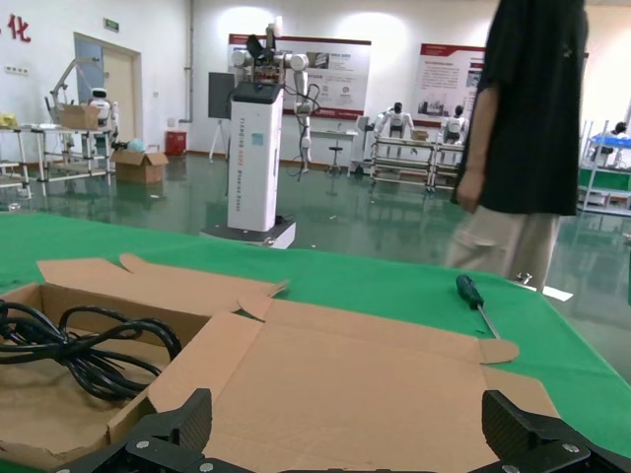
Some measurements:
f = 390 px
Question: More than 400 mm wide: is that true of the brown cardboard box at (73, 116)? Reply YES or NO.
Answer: NO

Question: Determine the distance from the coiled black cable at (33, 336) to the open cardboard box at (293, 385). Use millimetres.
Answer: ~273 mm

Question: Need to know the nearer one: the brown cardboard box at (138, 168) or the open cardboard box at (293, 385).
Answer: The open cardboard box

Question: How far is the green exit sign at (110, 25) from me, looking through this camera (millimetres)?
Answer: ~5458 mm

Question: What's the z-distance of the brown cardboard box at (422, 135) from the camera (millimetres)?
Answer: ~6187 mm

